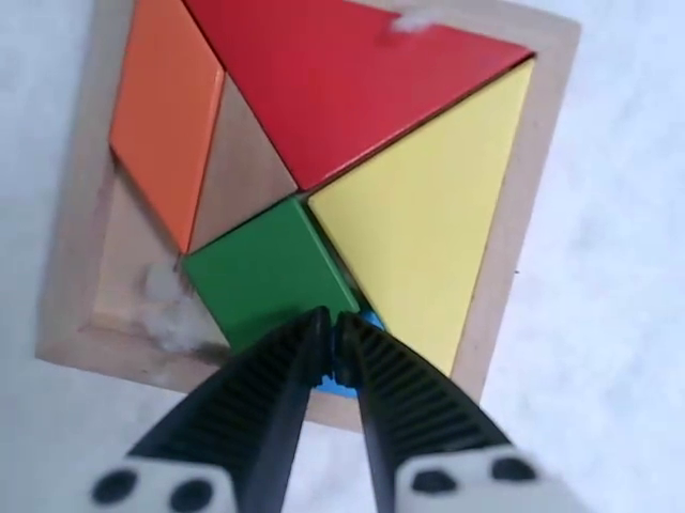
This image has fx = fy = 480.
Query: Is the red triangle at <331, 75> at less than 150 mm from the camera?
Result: Yes
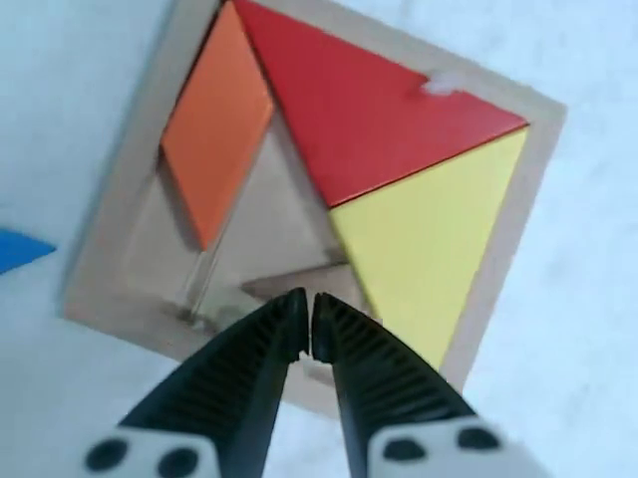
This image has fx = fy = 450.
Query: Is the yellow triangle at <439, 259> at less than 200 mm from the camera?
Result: Yes
